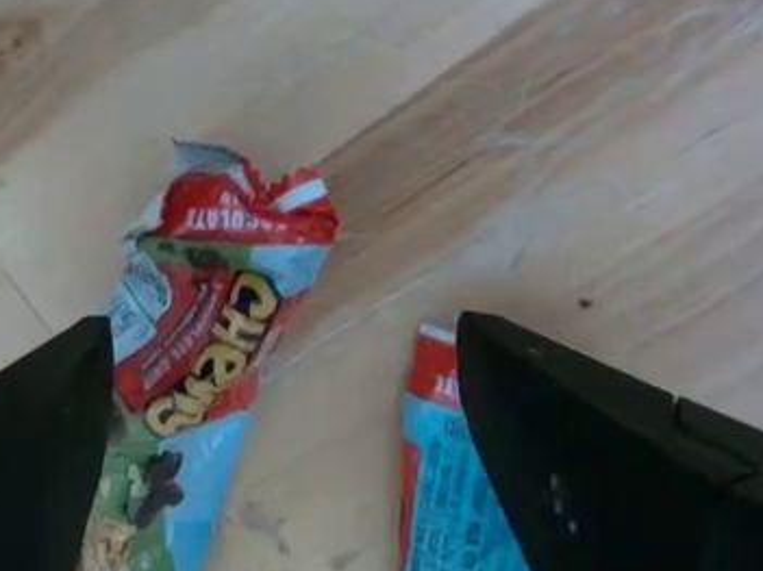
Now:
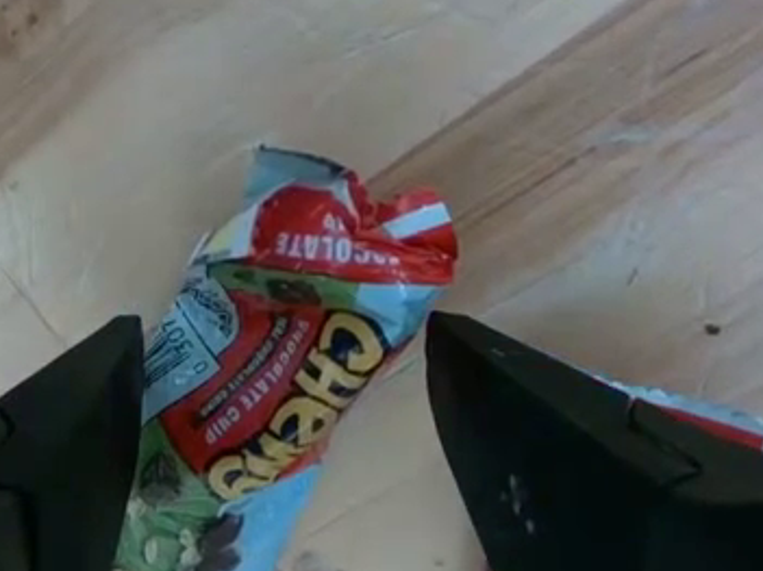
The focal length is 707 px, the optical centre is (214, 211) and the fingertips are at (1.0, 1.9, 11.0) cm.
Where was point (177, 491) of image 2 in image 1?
[123, 432]
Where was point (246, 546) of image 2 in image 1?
[188, 483]
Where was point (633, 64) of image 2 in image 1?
[512, 81]
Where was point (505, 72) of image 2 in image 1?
[409, 87]
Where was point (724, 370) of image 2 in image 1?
[599, 338]
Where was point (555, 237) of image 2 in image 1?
[454, 226]
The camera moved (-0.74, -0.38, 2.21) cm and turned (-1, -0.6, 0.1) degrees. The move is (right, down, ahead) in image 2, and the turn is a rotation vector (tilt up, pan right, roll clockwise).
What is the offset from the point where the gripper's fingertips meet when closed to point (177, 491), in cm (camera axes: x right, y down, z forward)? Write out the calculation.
Same point in image 1: (123, 432)
Lens distortion: small
Without the rotation = (123, 432) rotated by (1, 0.6, -0.1) degrees = (131, 418)
Shift in y = 418 - 491 = -73 px
Pixels from centre = 418 - 211 = 207 px
Depth = (focal length * move down - pixels from centre * move ahead) / shift = (707 * (-0.38) - 207 * 2.21) / (-73) = (-268.66 - 457.47) / (-73) = -726.13 / (-73) = 9.9 cm
Right of the camera = (x - centre x) * depth / focal length = (177 - 214) * 9.9 / 707 = -0.5 cm
Down from the camera = (y - centre y) * depth / focal length = (491 - 211) * 9.9 / 707 = 3.9 cm
Offset = (right, down, depth) - fingertips = (-0.5, 3.9, 9.9) - (1.0, 1.9, 11.0) = (-1.5, 2.0, -1.1) cm
Would closing now pinch that exact spot? maybe
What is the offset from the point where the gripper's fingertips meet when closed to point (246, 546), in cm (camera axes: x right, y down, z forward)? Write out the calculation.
Same point in image 1: (188, 483)
Lens distortion: small
Without the rotation = (188, 483) rotated by (1, 0.6, -0.1) degrees = (196, 469)
Shift in y = 469 - 546 = -77 px
Pixels from centre = 469 - 211 = 258 px
Depth = (focal length * move down - pixels from centre * move ahead) / shift = (707 * (-0.38) - 258 * 2.21) / (-77) = (-268.66 - 570.18) / (-77) = -838.84 / (-77) = 10.9 cm
Right of the camera = (x - centre x) * depth / focal length = (246 - 214) * 10.9 / 707 = 0.5 cm
Down from the camera = (y - centre y) * depth / focal length = (546 - 211) * 10.9 / 707 = 5.2 cm
Offset = (right, down, depth) - fingertips = (0.5, 5.2, 10.9) - (1.0, 1.9, 11.0) = (-0.5, 3.3, -0.1) cm
Would closing now pinch that exact spot? no
